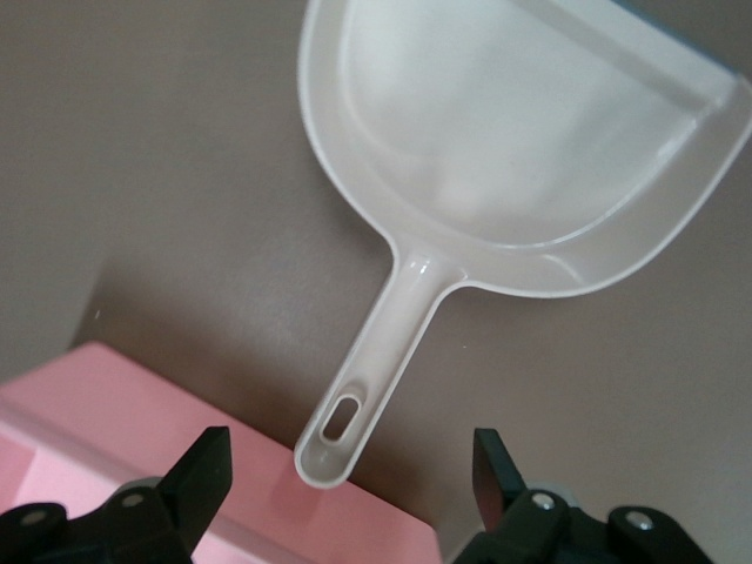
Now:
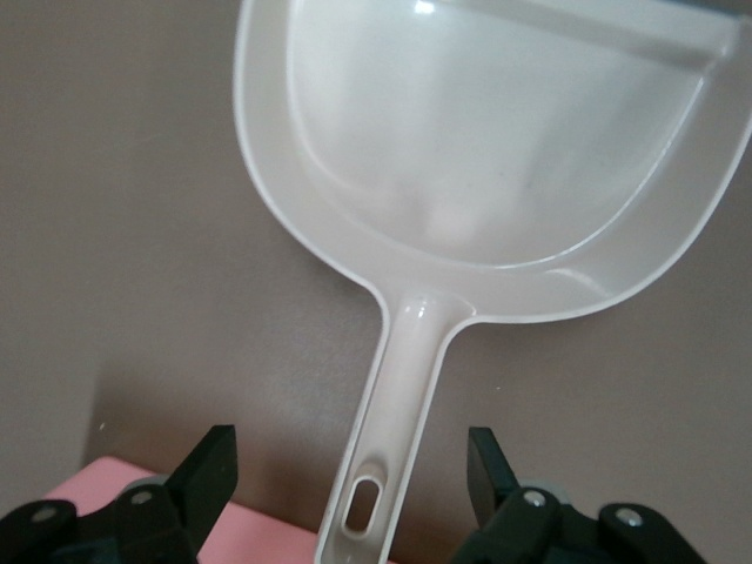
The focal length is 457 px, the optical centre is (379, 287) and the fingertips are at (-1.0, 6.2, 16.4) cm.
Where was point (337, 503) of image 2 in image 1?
[324, 411]
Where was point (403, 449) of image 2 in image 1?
[385, 379]
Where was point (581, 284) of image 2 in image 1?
[561, 271]
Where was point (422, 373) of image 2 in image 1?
[413, 319]
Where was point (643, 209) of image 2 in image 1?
[623, 219]
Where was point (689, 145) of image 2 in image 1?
[671, 174]
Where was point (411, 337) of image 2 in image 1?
[411, 288]
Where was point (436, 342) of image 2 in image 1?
[431, 296]
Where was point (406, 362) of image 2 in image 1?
[402, 308]
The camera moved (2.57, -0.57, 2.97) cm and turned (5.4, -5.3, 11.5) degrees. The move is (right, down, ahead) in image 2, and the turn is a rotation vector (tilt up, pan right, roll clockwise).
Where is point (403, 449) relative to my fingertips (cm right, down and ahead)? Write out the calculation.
In image 1: (385, 379)
Lens distortion: small
Without the rotation = (385, 379) rotated by (-5.4, 5.3, -11.5) degrees = (451, 418)
Parallax in x = 451 - 403 = 48 px
Pixels from centre = 451 - 379 = 72 px
Depth = (focal length * move right - pixels from centre * move ahead) / parallax = (457 * 2.57 - 72 * 2.97) / 48 = (1174.49 - 213.84) / 48 = 960.65 / 48 = 20.0 cm
Right of the camera = (x - centre x) * depth / focal length = (403 - 379) * 20.0 / 457 = 1.1 cm
Down from the camera = (y - centre y) * depth / focal length = (449 - 287) * 20.0 / 457 = 7.1 cm
From the fingertips = (right, down, depth) - fingertips = (1.1, 7.1, 20.0) - (-1.0, 6.2, 16.4) = (2.1, 0.9, 3.6) cm
Would closing now pinch that exact spot? no
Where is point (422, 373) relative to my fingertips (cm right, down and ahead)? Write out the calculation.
In image 1: (413, 319)
Lens distortion: small
Without the rotation = (413, 319) rotated by (-5.4, 5.3, -11.5) degrees = (466, 351)
Parallax in x = 466 - 422 = 44 px
Pixels from centre = 466 - 379 = 87 px
Depth = (focal length * move right - pixels from centre * move ahead) / parallax = (457 * 2.57 - 87 * 2.97) / 44 = (1174.49 - 258.39) / 44 = 916.1 / 44 = 20.8 cm
Right of the camera = (x - centre x) * depth / focal length = (422 - 379) * 20.8 / 457 = 2.0 cm
Down from the camera = (y - centre y) * depth / focal length = (373 - 287) * 20.8 / 457 = 3.9 cm
From the fingertips = (right, down, depth) - fingertips = (2.0, 3.9, 20.8) - (-1.0, 6.2, 16.4) = (3.0, -2.3, 4.4) cm
Would closing now pinch that exact spot? no
